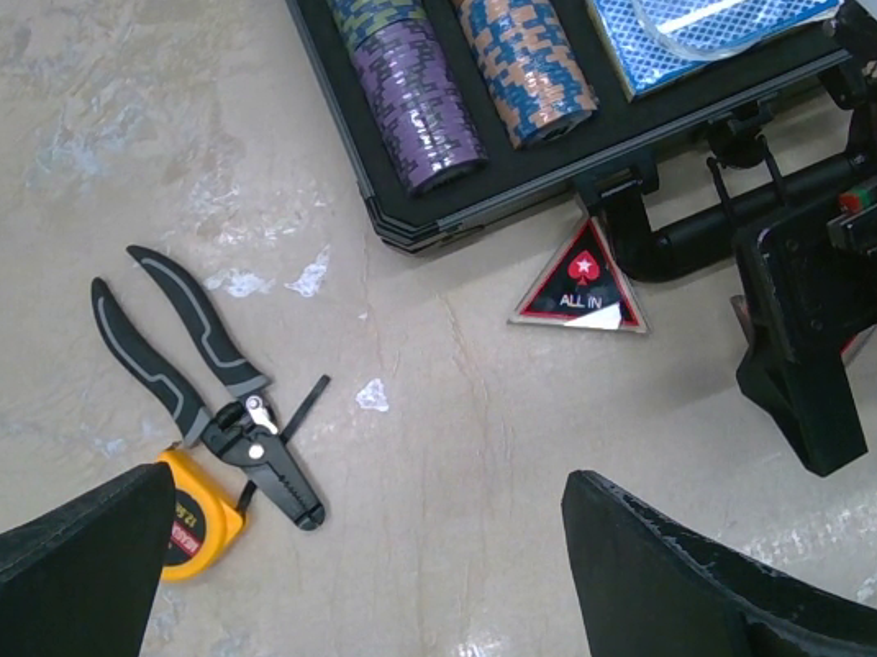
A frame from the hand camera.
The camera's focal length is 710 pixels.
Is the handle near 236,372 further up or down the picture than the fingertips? up
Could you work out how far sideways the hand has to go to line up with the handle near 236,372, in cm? left 7.8
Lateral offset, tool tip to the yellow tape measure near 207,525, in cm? left 9.1
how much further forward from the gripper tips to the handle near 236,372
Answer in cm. 16.0
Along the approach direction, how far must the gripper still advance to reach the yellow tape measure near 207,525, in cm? 9.6
